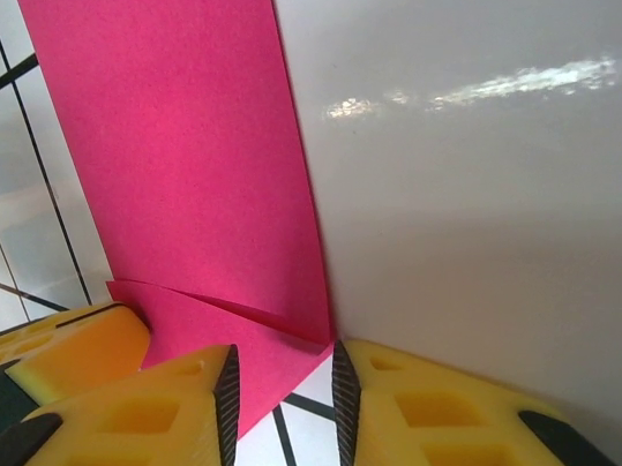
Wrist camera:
- I need to point straight at the pink paper sheet located at (x=150, y=16). How much left/right, how much up/down? Measure in inches.
- 1.2 in to the left, 2.5 in up
- Question for the scene: gripper goes 1 in ahead in its facing direction — is the pink paper sheet located at (x=150, y=16) still beyond it? Yes or no?
- Yes
